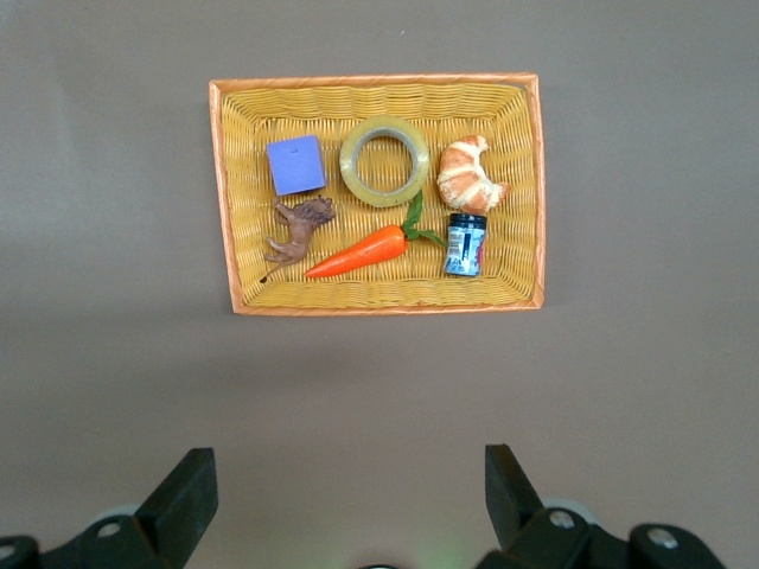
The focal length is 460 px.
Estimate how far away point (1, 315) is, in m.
0.616
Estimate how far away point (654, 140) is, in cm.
59.9
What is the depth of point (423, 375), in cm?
63.2
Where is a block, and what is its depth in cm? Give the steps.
Pixel: (297, 165)
Edges: (291, 139), (300, 191)
Apparent span = sqrt((300 - 291)**2 + (191 - 139)**2) = 53 px
Real span ~ 6.1 cm
Distance = focal length * real span / apparent span = 460 * 6.1 / 53 = 52.9 cm
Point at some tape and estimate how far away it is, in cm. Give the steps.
Pixel: (391, 127)
Edges: (384, 115), (384, 206)
Apparent span = 206 - 115 = 91 px
Real span ~ 11.1 cm
Distance = focal length * real span / apparent span = 460 * 11.1 / 91 = 56.1 cm
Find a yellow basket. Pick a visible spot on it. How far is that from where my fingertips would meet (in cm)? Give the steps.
Where the fingertips would meet: pixel (352, 453), depth ~ 16.4 cm
Yellow basket: pixel (256, 113), depth ~ 54.2 cm
Forward = object depth - fingertip depth = 54.2 - 16.4 = 37.8 cm
Right of the fingertips ~ -13.8 cm
Down from the fingertips ~ -26.5 cm
Total distance = sqrt(forward**2 + right**2 + down**2) = sqrt(37.8**2 + (-13.8)**2 + (-26.5)**2) = 48.2 cm
